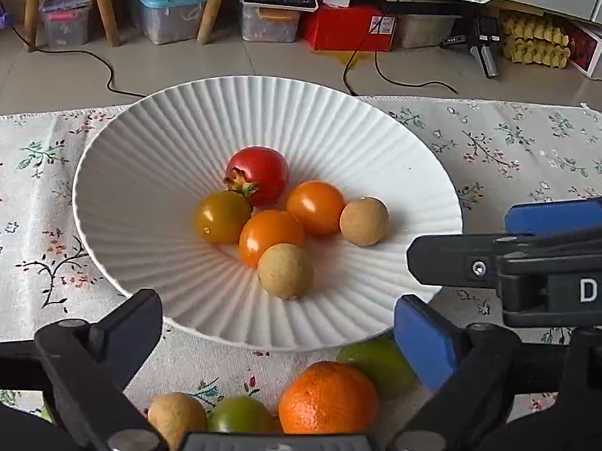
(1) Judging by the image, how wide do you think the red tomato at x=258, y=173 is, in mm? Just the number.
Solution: 35
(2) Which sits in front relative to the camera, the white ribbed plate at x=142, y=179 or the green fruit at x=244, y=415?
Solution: green fruit
